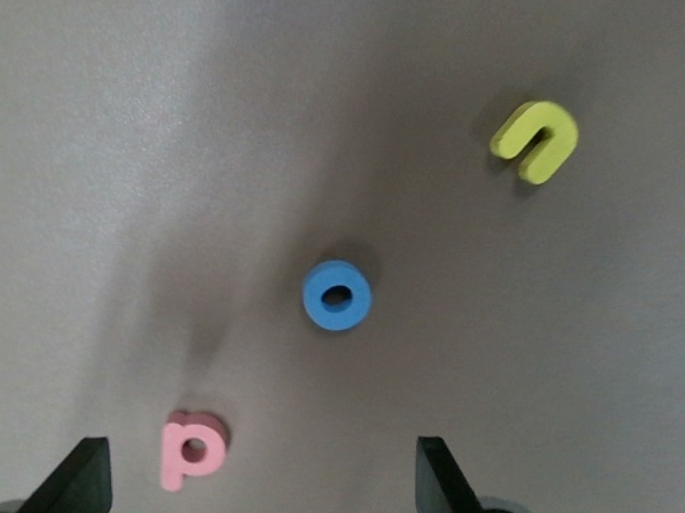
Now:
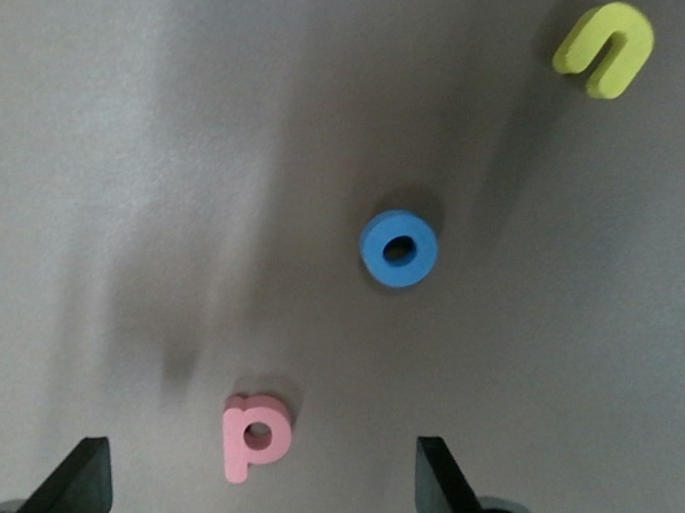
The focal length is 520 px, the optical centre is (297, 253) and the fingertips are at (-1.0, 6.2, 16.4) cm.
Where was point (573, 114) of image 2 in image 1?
[504, 193]
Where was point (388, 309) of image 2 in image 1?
[323, 348]
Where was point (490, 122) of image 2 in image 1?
[429, 192]
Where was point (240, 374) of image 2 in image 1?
[185, 392]
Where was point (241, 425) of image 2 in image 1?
[180, 439]
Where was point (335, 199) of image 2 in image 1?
[284, 245]
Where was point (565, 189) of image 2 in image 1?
[492, 257]
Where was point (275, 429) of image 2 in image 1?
[210, 445]
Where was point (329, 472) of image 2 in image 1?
[258, 489]
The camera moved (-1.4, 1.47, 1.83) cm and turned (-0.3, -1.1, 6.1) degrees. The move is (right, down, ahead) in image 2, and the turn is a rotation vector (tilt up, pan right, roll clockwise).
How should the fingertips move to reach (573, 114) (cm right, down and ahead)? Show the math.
Match in image 1: (504, 193)
Lens distortion: small
With the camera's turn undone = (504, 193) rotated by (0.3, 1.1, -6.1) degrees = (508, 167)
Shift in x = 508 - 573 = -65 px
Pixels from centre = 508 - 297 = 211 px
Depth = (focal length · move right - pixels from centre · move ahead) / shift = (520 · (-1.4) - 211 · 1.83) / (-65) = (-728 - 386.13) / (-65) = -1114.13 / (-65) = 17.1 cm
Right of the camera = (x - centre x) · depth / focal length = (573 - 297) · 17.1 / 520 = 9.1 cm
Down from the camera = (y - centre y) · depth / focal length = (114 - 253) · 17.1 / 520 = -4.6 cm
From the fingertips = (right, down, depth) - fingertips = (9.1, -4.6, 17.1) - (-1.0, 6.2, 16.4) = (10.1, -10.8, 0.7) cm
Would the fingertips close on that exact spot? no
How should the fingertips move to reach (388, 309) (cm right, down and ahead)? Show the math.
Match in image 1: (323, 348)
Lens distortion: small
With the camera's turn undone = (323, 348) rotated by (0.3, 1.1, -6.1) degrees = (343, 341)
Shift in x = 343 - 388 = -45 px
Pixels from centre = 343 - 297 = 46 px
Depth = (focal length · move right - pixels from centre · move ahead) / shift = (520 · (-1.4) - 46 · 1.83) / (-45) = (-728 - 84.18) / (-45) = -812.18 / (-45) = 18.0 cm
Right of the camera = (x - centre x) · depth / focal length = (388 - 297) · 18.0 / 520 = 3.1 cm
Down from the camera = (y - centre y) · depth / focal length = (309 - 253) · 18.0 / 520 = 1.9 cm
From the fingertips = (right, down, depth) - fingertips = (3.1, 1.9, 18.0) - (-1.0, 6.2, 16.4) = (4.1, -4.3, 1.6) cm
Would the fingertips close on that exact spot? no
